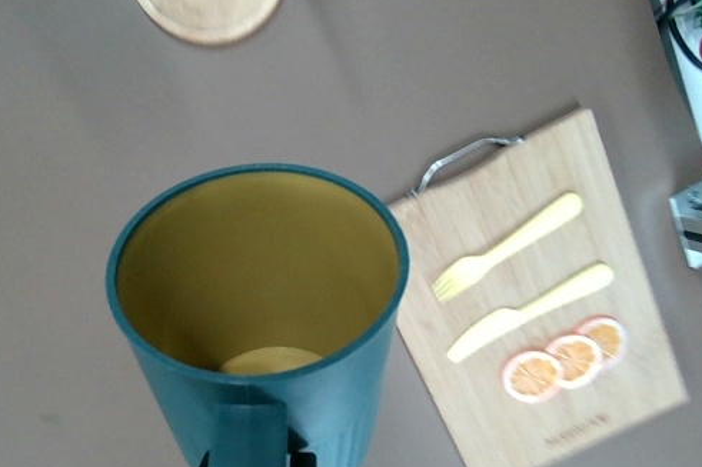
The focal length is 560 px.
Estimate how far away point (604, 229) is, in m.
0.523
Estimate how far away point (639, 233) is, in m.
0.538
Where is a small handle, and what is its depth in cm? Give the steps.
Pixel: (596, 276)
Edge pixels: (523, 313), (610, 270)
Size in the image = √((610 − 523)² + (313 − 270)²) = 97 px
Real size ≈ 9.1 cm
Distance = focal length × real size ÷ size in the image = 560 × 9.1 ÷ 97 = 52.5 cm
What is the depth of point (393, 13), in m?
0.476
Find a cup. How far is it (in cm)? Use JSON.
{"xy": [256, 279], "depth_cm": 21.5}
